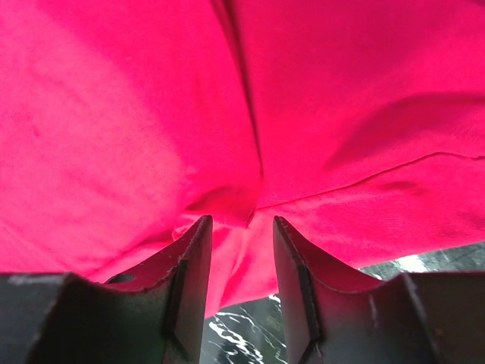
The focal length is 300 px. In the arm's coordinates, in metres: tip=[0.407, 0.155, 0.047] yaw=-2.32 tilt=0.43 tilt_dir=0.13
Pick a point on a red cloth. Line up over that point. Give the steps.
Red cloth: at (330, 115)
Going straight down, the gripper lands at: (258, 192)
Gap right in the picture ≈ 0.033 m
Gap up in the picture ≈ 0.048 m
Picture right, in the arm's axes = (cos(yaw), sin(yaw)) = (cos(-2.32), sin(-2.32)) = (-0.681, -0.732)
Picture up, in the arm's axes = (-sin(yaw), cos(yaw)) = (0.732, -0.681)
Move = gap right × picture right + gap up × picture up = 0.033 × (-0.681, -0.732) + 0.048 × (0.732, -0.681) = (0.013, -0.057) m
Target = tip + move = (0.407, 0.155) + (0.013, -0.057) = (0.420, 0.098) m
Length of the move = √(0.013² + (-0.057)²) = 0.058 m
Lined up to begin with (within 0.02 m)? 0.058 ≥ 0.02, so no
